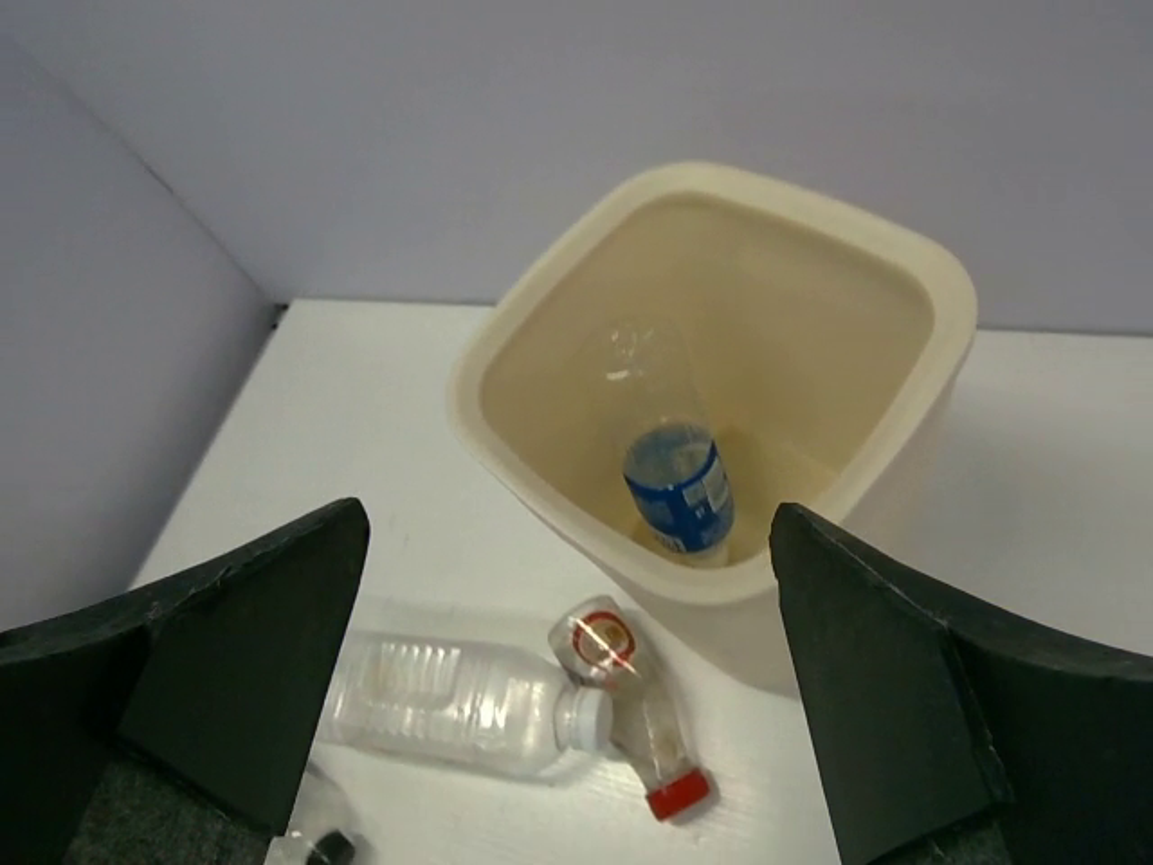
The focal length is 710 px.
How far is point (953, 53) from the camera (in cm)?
38.5
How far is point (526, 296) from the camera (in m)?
0.370
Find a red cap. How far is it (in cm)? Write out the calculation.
Pixel: (690, 788)
Edge pixels: (651, 810), (706, 780)
Size in pixels = sqrt((706 - 651)^2 + (810 - 780)^2) = 63 px
Real size: about 3.9 cm
Depth = focal length * real size / size in pixels = 710 * 3.9 / 63 = 44.0 cm
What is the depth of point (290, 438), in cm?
74.0
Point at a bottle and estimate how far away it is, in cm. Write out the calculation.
Pixel: (487, 707)
Edge pixels: (458, 765), (479, 644)
Size in pixels = sqrt((479 - 458)^2 + (765 - 644)^2) = 123 px
Real size: about 8.0 cm
Depth = focal length * real size / size in pixels = 710 * 8.0 / 123 = 46.2 cm
